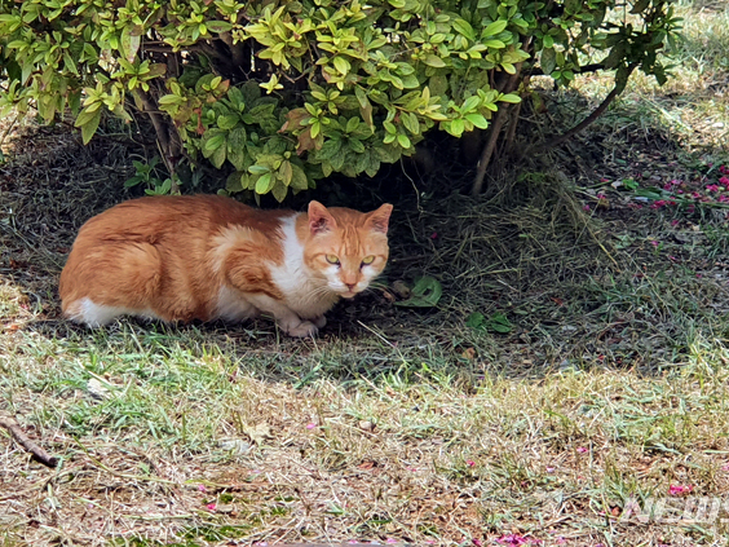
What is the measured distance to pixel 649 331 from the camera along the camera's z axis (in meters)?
4.03

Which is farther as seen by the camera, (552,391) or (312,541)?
(552,391)

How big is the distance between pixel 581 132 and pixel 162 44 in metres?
2.53

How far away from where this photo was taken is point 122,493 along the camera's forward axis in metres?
3.03

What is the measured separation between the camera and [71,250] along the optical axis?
13.9 ft

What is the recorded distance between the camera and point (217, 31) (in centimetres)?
358

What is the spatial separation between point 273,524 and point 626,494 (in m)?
1.17

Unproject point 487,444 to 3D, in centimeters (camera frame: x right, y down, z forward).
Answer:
(44, 61, 330)

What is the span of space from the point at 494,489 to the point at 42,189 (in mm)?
3078

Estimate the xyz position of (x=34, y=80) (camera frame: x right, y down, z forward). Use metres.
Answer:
(-1.39, -0.81, 3.84)

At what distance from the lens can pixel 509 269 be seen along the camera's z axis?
443 cm

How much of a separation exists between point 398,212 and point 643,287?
4.22 feet

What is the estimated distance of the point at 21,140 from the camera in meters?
5.30

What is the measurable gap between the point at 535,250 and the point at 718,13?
3140 mm

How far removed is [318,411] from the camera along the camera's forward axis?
3.47 meters

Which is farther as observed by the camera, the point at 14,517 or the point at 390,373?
the point at 390,373

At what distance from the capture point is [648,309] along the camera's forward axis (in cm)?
415

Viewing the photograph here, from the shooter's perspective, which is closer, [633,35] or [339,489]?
[339,489]

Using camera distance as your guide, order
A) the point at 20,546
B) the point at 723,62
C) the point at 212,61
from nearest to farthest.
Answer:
the point at 20,546
the point at 212,61
the point at 723,62

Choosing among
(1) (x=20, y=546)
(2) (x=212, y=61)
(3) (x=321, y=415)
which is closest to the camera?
(1) (x=20, y=546)

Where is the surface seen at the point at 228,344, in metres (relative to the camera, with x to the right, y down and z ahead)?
(-0.59, 0.31, 3.95)

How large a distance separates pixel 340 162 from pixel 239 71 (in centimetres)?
92

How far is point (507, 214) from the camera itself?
4.65m
